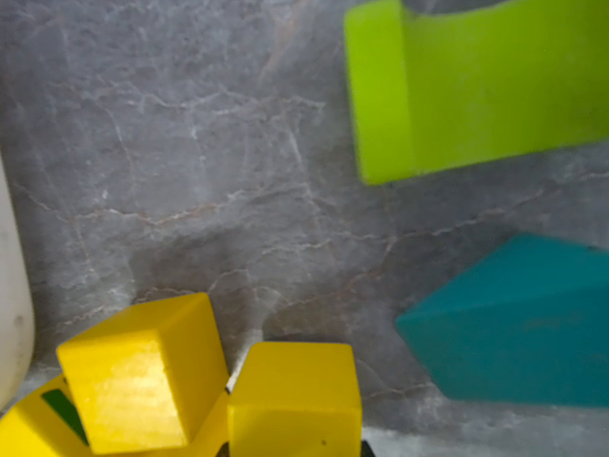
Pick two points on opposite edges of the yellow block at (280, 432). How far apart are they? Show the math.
Actual span ~ 2.9 cm
Opposite edges: (229, 430), (360, 436)
Apparent span = sqrt((360 - 229)**2 + (436 - 430)**2) = 131 px
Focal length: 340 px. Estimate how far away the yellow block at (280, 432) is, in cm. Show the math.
Distance from the camera = focal length * actual span / apparent span = 340 * 2.9 / 131 = 7.5 cm
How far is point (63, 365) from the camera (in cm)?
8.4
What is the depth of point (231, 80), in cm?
9.1
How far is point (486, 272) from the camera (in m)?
0.08
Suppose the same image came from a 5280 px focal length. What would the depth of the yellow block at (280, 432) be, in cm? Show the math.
Distance from the camera = focal length * actual span / apparent span = 5280 * 2.9 / 131 = 116.9 cm
